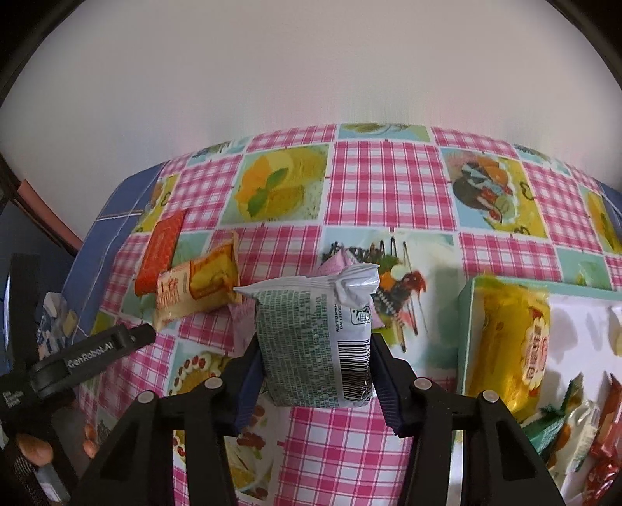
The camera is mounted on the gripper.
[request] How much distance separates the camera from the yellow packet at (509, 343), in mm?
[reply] About 97 mm.
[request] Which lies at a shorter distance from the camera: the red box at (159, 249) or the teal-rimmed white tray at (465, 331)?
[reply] The teal-rimmed white tray is in front.
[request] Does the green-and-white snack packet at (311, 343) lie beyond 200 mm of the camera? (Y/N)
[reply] N
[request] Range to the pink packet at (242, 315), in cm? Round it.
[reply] Estimated at 16 cm.
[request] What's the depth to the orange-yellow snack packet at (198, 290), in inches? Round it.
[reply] Approximately 7 in.
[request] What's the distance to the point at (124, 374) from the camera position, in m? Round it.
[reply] Its depth is about 0.18 m.
